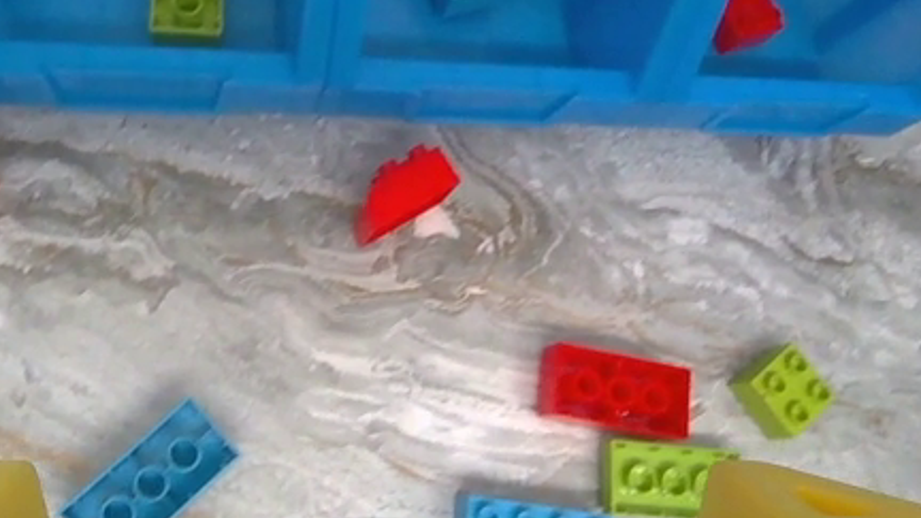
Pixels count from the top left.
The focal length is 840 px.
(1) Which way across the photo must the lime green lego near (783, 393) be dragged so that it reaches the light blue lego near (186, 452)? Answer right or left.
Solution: Left
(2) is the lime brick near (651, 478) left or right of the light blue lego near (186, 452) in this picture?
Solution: Right
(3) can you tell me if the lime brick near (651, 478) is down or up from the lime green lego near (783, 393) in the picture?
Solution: Down
